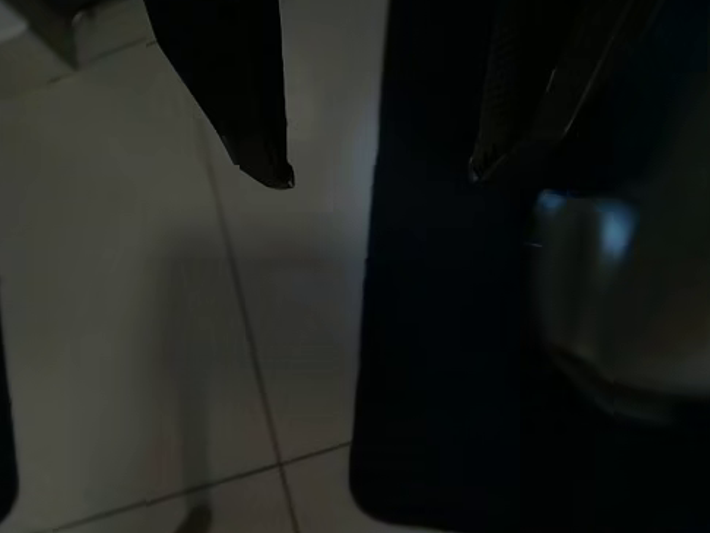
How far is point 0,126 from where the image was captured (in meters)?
0.861

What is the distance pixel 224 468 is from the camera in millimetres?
661

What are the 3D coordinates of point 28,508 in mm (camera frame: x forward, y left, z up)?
(704, 405, -301)

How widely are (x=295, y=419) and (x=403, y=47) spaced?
48.7 cm

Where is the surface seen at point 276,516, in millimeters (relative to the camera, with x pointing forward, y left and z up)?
(639, 86, -275)

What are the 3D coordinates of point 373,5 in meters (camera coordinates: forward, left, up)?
(0.787, -0.026, 0.364)

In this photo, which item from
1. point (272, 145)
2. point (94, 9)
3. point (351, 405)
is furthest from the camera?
point (94, 9)

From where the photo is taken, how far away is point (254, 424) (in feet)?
2.193

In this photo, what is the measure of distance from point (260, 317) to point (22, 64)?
20.83 inches

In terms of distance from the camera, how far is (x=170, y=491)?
0.667m

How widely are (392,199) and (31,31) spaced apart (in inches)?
22.04

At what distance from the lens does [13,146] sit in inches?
33.30

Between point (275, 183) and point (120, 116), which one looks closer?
point (275, 183)

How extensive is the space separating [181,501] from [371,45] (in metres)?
0.620

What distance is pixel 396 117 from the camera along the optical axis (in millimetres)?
717

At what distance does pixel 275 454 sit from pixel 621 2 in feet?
2.133

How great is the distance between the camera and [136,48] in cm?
84.4

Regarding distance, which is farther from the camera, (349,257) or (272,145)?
(349,257)

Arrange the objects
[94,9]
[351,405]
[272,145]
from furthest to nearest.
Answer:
[94,9] → [351,405] → [272,145]

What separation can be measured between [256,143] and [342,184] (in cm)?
64.3

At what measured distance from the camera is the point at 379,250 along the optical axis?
682 millimetres

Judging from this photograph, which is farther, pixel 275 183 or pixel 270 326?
pixel 270 326

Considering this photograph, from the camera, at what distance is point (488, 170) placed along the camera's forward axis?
0.316ft
